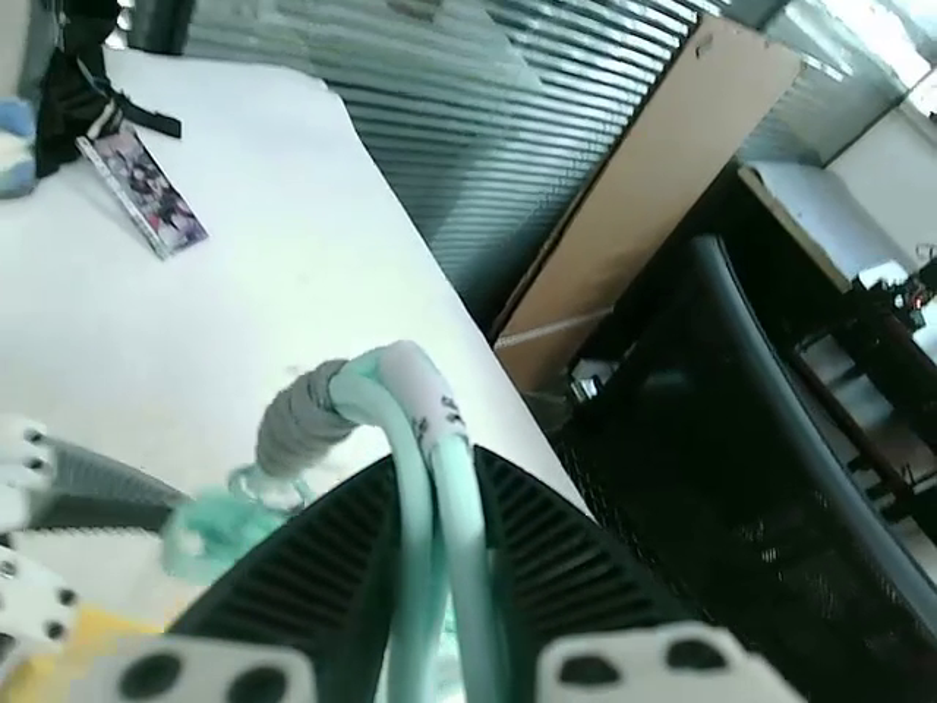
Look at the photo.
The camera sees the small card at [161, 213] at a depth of 51.2 cm.
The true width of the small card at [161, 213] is 4.2 cm.
